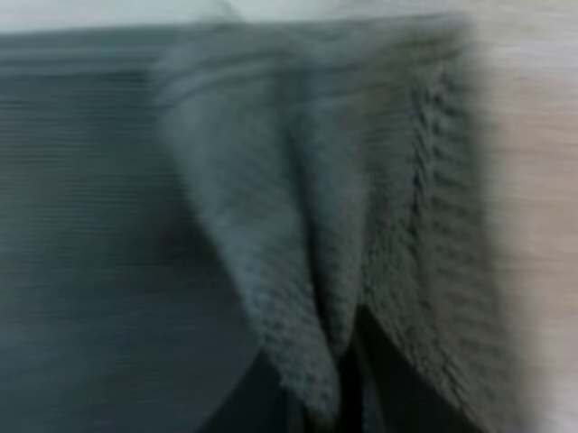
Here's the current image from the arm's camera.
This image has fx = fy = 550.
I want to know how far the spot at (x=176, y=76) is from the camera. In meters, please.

~0.141 m.

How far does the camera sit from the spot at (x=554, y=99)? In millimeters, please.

~155 mm.

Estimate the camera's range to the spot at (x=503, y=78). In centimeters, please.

~15.4 cm.

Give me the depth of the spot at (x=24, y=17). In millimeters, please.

~157 mm.

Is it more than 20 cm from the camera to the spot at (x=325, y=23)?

Nope.

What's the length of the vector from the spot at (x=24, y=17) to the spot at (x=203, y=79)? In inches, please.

~2.4 in.

